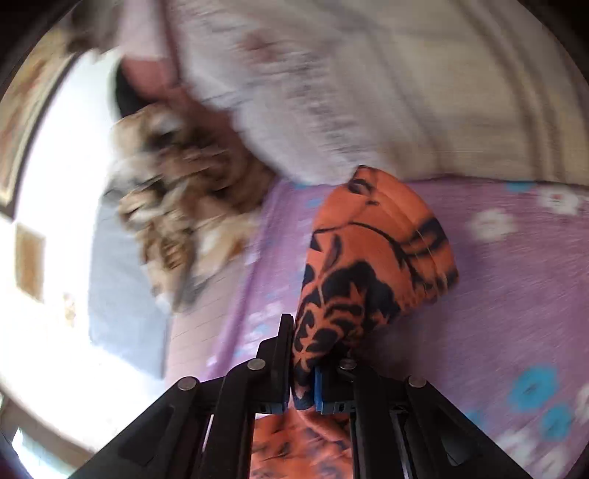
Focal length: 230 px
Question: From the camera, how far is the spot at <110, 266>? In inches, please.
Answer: 21.0

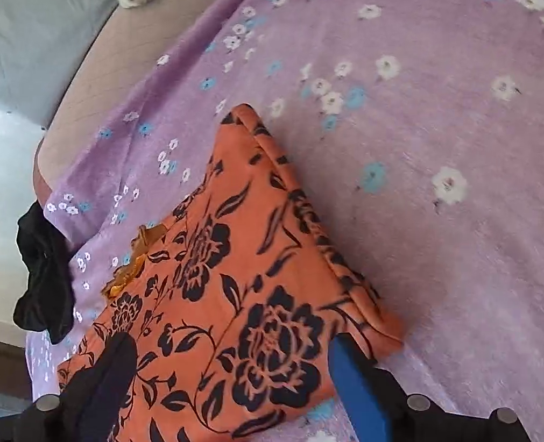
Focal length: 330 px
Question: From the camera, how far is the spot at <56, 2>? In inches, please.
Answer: 18.5

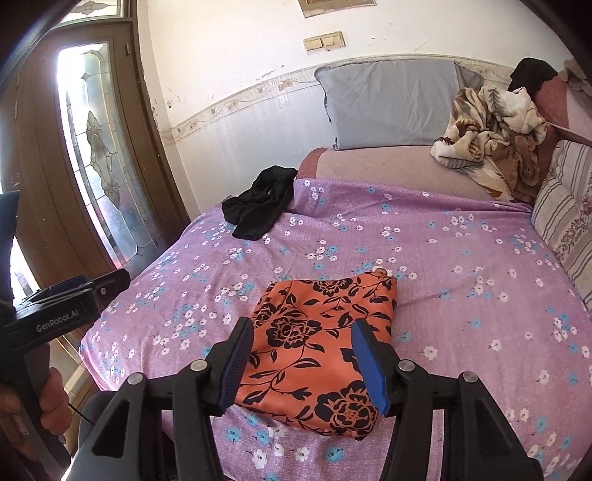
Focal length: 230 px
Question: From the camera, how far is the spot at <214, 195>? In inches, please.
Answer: 47.4

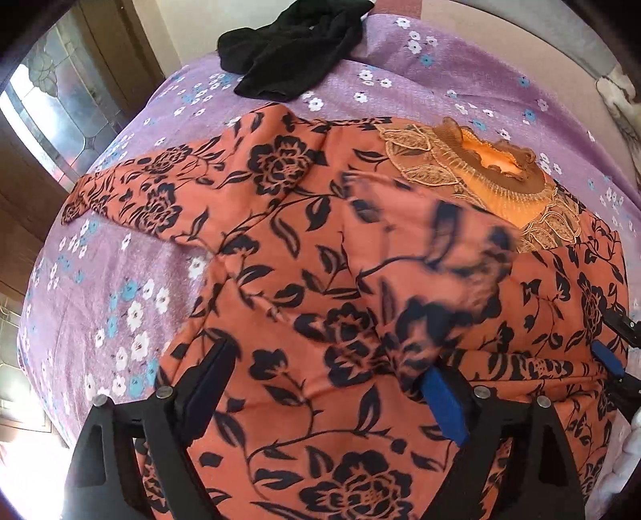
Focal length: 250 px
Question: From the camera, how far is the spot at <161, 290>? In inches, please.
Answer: 6.3

